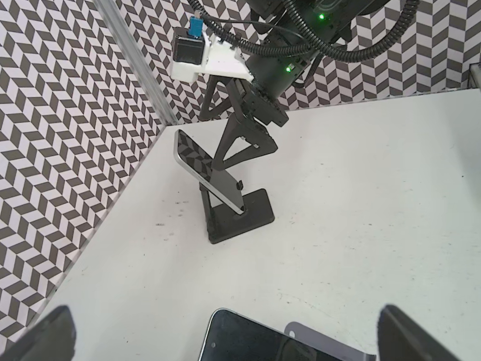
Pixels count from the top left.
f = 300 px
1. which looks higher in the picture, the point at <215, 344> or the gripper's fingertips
the gripper's fingertips
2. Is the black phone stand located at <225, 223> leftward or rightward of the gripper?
right
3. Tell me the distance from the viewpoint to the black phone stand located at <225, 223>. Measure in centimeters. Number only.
51.8
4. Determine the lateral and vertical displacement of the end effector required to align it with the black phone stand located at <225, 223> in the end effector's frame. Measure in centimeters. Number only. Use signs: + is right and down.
[1.4, 25.6]
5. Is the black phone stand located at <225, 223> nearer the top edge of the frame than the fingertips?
yes
